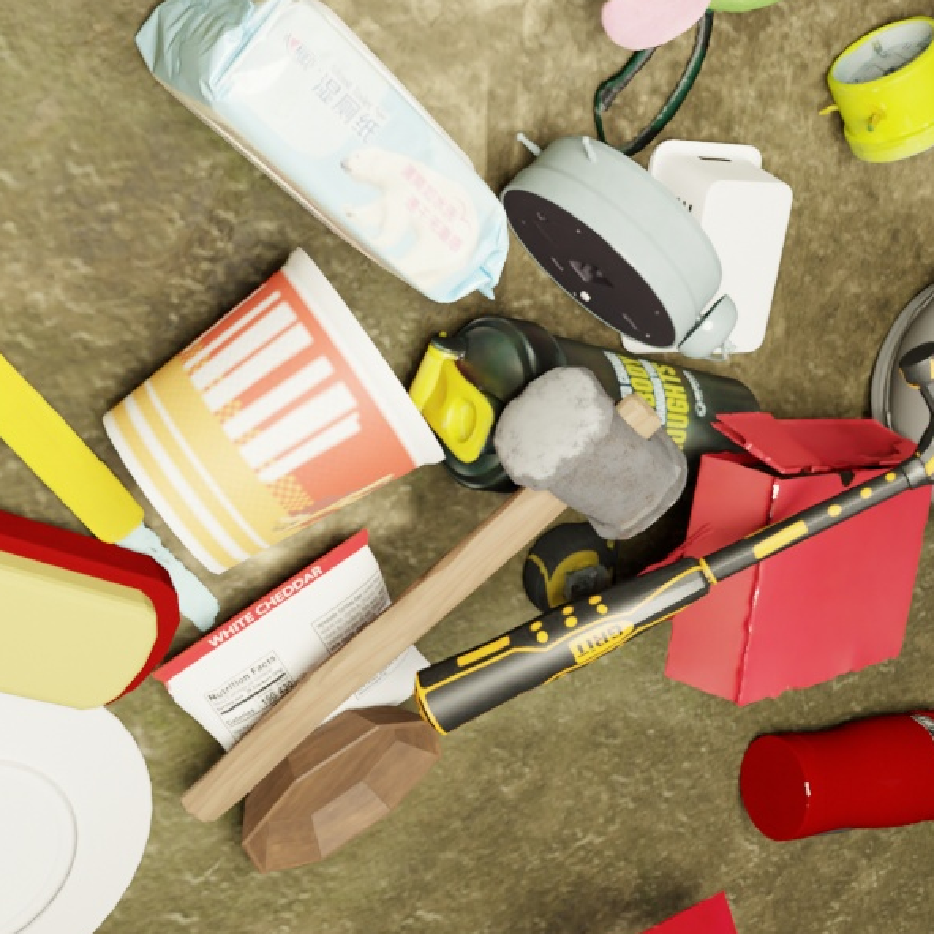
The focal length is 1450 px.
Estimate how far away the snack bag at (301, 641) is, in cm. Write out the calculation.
Edge pixels: (181, 709), (382, 573)
True size across the line of sight ≈ 13.6 cm
Size in the image = sqrt((382 - 181)^2 + (709 - 573)^2) = 243 px
Distance from the camera = focal length * true size / size in the image = 1450 * 13.6 / 243 = 81.2 cm
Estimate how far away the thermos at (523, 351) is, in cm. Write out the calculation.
Edge pixels: (418, 362), (732, 449)
True size across the line of sight ≈ 18.5 cm
Size in the image = sqrt((732 - 418)^2 + (449 - 362)^2) = 326 px
Distance from the camera = focal length * true size / size in the image = 1450 * 18.5 / 326 = 82.3 cm
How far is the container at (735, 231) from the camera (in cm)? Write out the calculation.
Edge pixels: (666, 140), (753, 352)
True size across the line of sight ≈ 13.6 cm
Size in the image = sqrt((753 - 666)^2 + (352 - 140)^2) = 229 px
Distance from the camera = focal length * true size / size in the image = 1450 * 13.6 / 229 = 86.1 cm
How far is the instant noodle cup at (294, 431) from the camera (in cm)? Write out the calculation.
Edge pixels: (150, 504), (377, 347)
True size across the line of sight ≈ 13.4 cm
Size in the image = sqrt((377 - 150)^2 + (504 - 347)^2) = 276 px
Distance from the camera = focal length * true size / size in the image = 1450 * 13.4 / 276 = 70.4 cm
